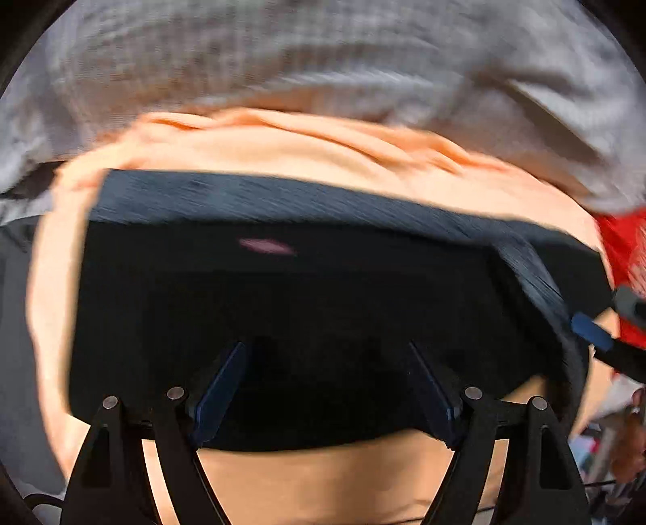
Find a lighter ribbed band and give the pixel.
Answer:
(283, 198)

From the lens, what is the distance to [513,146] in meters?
0.223

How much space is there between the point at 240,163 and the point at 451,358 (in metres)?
0.232

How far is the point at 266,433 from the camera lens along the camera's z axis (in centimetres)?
13.0

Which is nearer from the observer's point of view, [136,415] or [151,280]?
[136,415]

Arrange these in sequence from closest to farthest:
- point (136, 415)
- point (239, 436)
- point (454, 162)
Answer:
point (136, 415)
point (239, 436)
point (454, 162)

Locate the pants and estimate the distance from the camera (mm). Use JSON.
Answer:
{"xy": [307, 307], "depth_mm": 160}

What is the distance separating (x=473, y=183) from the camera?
0.247m

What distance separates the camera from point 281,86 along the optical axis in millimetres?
158

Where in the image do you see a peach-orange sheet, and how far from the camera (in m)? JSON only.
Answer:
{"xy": [250, 145], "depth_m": 0.181}

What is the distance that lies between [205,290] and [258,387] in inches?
2.70

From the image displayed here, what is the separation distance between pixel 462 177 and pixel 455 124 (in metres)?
0.066

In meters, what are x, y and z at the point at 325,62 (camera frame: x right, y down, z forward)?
(0.001, -0.164, 0.141)

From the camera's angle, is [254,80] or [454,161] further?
[454,161]

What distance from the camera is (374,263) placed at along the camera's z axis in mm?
184

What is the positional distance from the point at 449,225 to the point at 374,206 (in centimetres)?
8.2

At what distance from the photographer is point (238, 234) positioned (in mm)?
162

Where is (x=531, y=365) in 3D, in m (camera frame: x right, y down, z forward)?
(0.229, 0.099, 0.193)

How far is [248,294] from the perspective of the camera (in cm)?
15.3

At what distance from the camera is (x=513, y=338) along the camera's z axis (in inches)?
7.68
